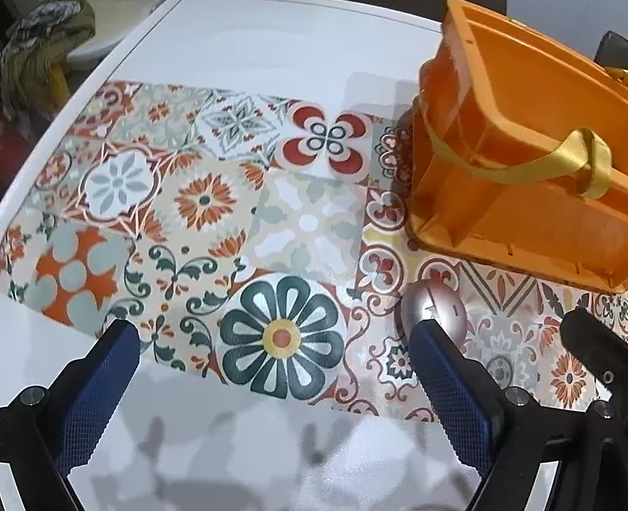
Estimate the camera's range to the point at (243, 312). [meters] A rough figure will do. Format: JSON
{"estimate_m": 0.26}

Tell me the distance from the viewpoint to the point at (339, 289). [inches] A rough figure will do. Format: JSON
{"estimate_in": 11}

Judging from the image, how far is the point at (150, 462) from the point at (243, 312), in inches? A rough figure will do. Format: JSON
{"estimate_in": 5}

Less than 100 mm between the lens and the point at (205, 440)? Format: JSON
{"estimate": false}

